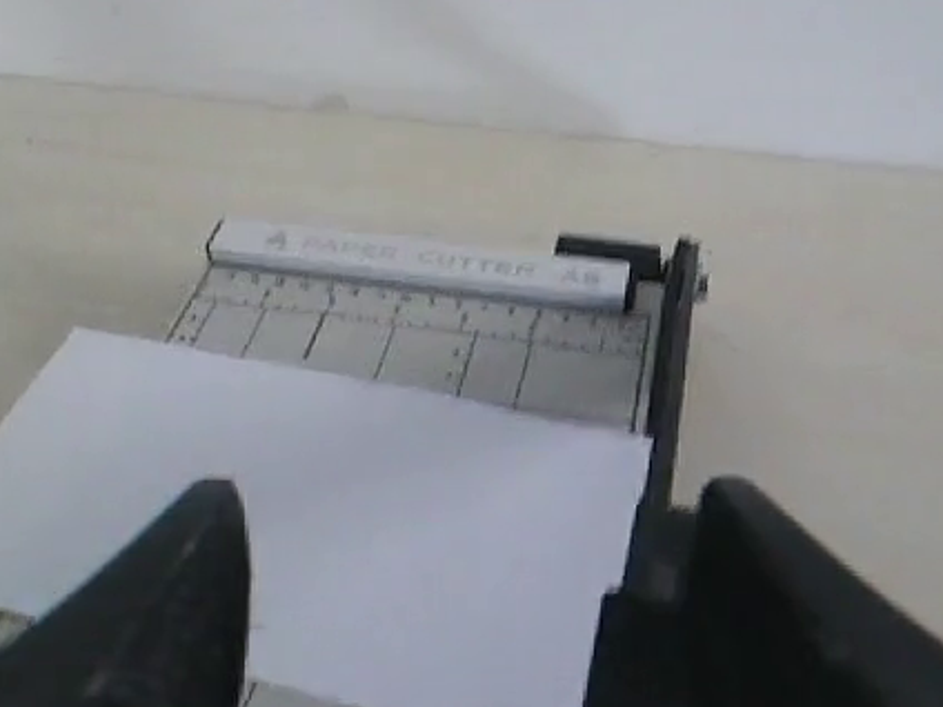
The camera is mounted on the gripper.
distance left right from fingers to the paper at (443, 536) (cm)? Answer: left 0.7 centimetres
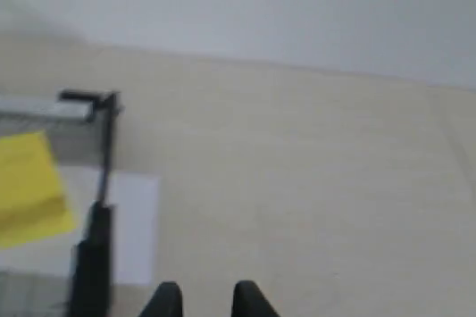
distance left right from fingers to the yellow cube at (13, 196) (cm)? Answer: left 13.1 centimetres
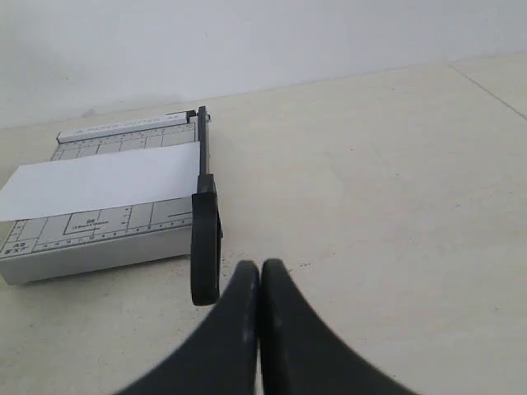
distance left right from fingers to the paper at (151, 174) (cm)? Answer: left 11.4 centimetres
